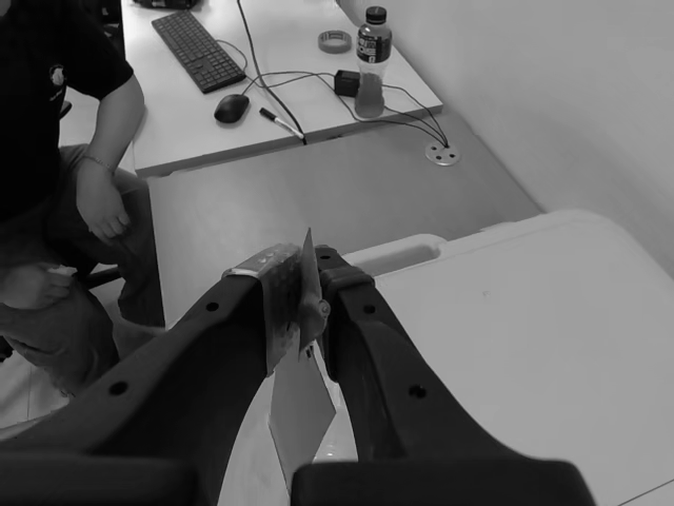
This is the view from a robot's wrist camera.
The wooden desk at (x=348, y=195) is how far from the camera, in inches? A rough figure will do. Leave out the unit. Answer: 32
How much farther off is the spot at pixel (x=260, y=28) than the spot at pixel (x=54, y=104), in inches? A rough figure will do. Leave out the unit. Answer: 14
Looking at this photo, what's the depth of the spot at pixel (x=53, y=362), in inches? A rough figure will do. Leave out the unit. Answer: 38
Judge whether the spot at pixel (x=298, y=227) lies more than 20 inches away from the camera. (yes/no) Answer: yes
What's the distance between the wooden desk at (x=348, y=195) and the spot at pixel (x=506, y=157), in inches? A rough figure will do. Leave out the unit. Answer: 13
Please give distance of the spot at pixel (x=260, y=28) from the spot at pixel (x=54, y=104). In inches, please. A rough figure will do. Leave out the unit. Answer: 23
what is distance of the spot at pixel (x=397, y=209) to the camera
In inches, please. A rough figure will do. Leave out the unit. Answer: 31
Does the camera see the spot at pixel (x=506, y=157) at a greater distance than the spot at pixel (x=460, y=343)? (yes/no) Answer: yes
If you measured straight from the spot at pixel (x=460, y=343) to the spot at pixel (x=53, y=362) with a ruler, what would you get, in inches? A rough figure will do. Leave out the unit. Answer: 39
